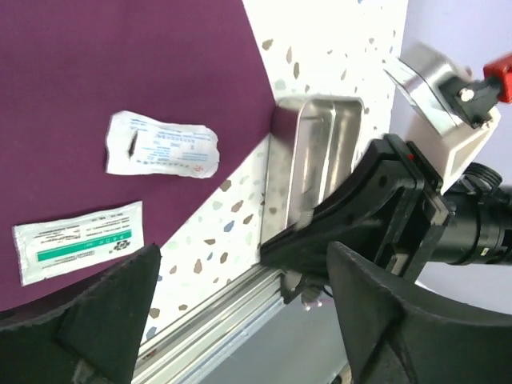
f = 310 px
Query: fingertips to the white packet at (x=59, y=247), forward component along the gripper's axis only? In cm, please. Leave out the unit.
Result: 4.8
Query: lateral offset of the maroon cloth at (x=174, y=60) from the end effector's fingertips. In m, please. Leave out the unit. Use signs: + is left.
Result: 0.064
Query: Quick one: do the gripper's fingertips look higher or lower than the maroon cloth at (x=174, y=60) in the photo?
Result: lower
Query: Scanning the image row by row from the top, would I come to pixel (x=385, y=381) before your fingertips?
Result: no
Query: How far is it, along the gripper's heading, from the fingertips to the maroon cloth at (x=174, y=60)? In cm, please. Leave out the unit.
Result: 18.1
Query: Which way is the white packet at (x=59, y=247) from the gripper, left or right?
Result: left
